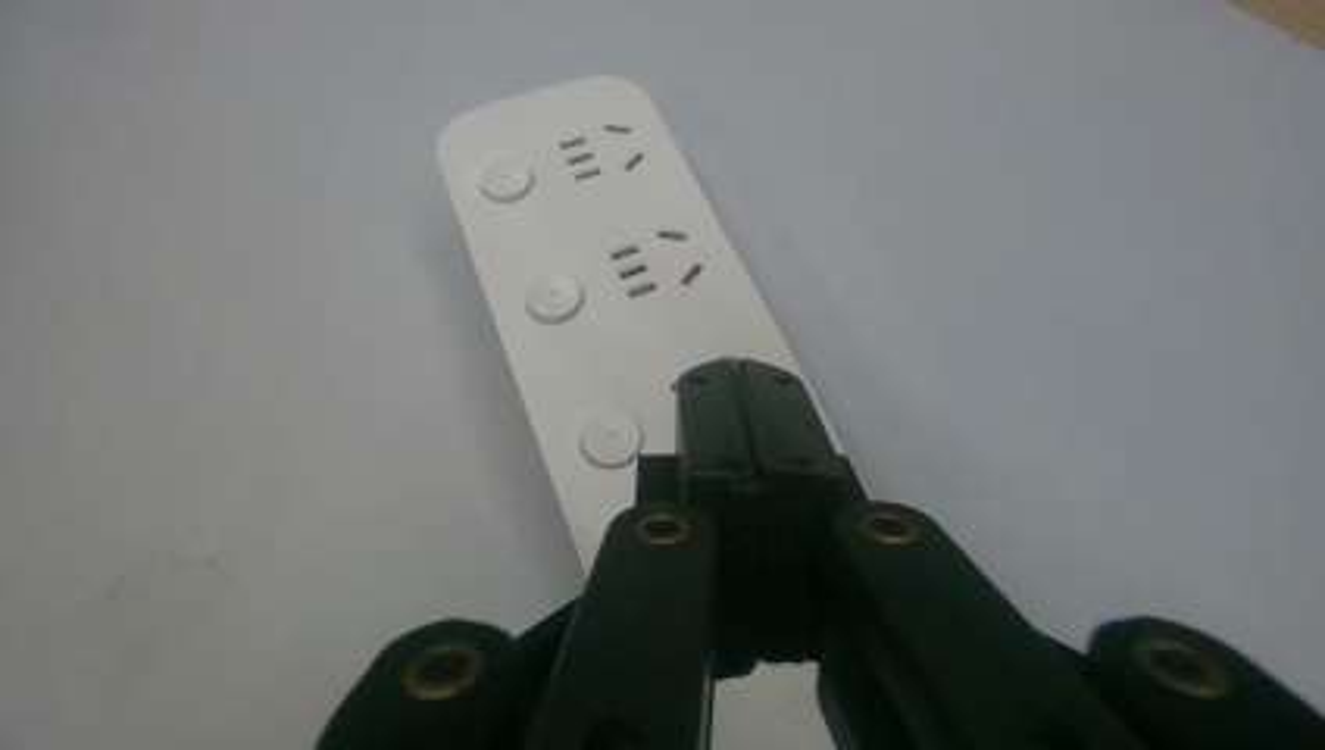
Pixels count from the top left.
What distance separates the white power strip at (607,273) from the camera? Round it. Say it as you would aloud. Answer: eighteen centimetres
